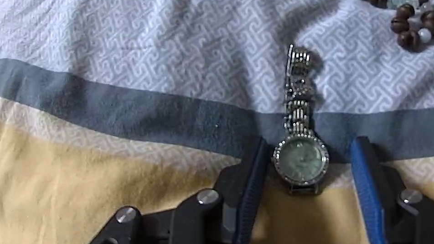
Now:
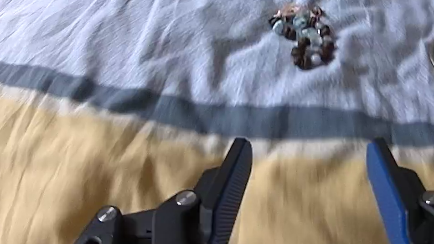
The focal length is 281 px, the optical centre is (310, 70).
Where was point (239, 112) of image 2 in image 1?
[331, 123]
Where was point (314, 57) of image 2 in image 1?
[422, 32]
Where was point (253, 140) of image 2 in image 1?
hidden
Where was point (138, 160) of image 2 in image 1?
hidden
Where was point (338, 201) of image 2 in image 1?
out of view
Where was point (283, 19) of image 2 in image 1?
out of view
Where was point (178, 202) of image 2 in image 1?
on the gripper
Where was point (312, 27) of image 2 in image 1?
out of view
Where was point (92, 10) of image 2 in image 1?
out of view
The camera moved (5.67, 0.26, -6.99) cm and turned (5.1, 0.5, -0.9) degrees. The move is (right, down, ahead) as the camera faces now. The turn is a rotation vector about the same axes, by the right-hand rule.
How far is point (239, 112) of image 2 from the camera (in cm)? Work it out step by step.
In image 1: (331, 123)
Lens distortion: small
Without the rotation = (331, 123) rotated by (-5.1, -0.5, 0.9) degrees = (328, 150)
Parallax in x = 328 - 239 = 89 px
Pixels from centre = 328 - 310 = 18 px
Depth = (focal length * move right - pixels from centre * move ahead) / parallax = (281 * 5.67 - 18 * (-6.99)) / 89 = (1593.27 - (-125.82)) / 89 = 1719.09 / 89 = 19.3 cm
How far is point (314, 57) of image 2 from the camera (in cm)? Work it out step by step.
In image 1: (422, 32)
Lens distortion: too large to triangulate
Depth ~ 21.5 cm
